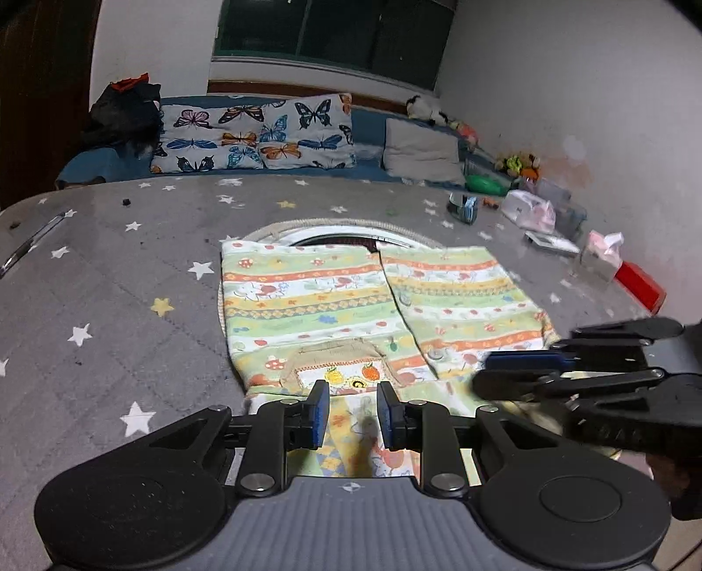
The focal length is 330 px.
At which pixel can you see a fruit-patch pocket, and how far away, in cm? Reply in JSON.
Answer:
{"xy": [346, 371], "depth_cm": 22.5}

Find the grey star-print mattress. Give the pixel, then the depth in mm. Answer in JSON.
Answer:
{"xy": [109, 307], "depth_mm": 217}

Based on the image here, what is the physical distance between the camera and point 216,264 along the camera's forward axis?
0.961 ft

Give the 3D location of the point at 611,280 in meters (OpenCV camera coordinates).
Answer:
(0.560, -0.063, 0.550)

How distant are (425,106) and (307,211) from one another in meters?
2.19

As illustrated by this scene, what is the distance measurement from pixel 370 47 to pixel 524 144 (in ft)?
5.20

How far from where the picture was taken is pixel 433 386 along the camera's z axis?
216mm

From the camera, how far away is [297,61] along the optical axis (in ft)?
6.49

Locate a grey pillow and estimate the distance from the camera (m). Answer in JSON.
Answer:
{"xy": [420, 149], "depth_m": 2.004}

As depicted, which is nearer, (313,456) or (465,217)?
(313,456)

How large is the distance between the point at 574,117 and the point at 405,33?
174.3 cm

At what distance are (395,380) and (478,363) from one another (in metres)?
0.08

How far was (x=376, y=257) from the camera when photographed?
36.5 centimetres

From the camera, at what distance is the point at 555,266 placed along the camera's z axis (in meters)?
0.50

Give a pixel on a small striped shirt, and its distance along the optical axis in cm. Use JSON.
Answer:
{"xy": [329, 299], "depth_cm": 29.1}

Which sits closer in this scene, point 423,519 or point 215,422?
point 423,519

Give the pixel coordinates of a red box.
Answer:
[640,286]

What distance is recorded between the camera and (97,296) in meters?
0.22

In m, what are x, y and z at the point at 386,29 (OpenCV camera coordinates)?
(0.278, -2.500, 2.118)

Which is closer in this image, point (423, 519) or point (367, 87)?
point (423, 519)

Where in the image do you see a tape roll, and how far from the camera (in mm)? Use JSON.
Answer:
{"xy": [462, 208], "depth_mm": 524}

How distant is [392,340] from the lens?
0.26 m

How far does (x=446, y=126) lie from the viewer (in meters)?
2.18
